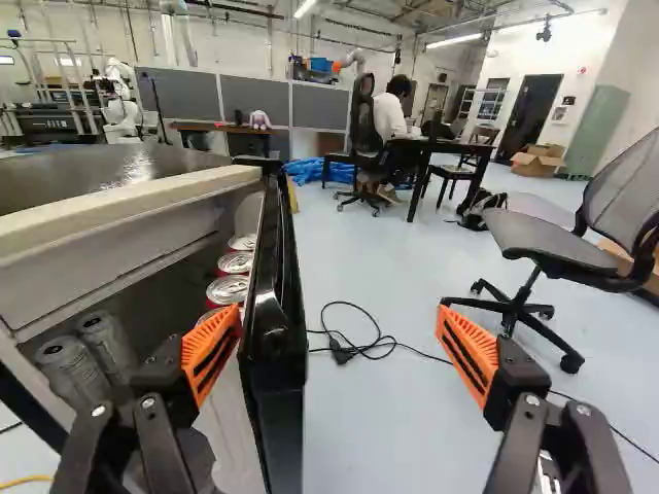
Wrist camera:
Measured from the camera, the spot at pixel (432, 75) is 7.537 meters away.
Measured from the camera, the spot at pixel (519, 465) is 0.081 meters away.
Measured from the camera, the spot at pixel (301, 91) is 3.330 meters away.
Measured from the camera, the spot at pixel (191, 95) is 2.792 meters away.
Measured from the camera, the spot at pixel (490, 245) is 2.213 meters away.
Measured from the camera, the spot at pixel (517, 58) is 6.045 meters away.
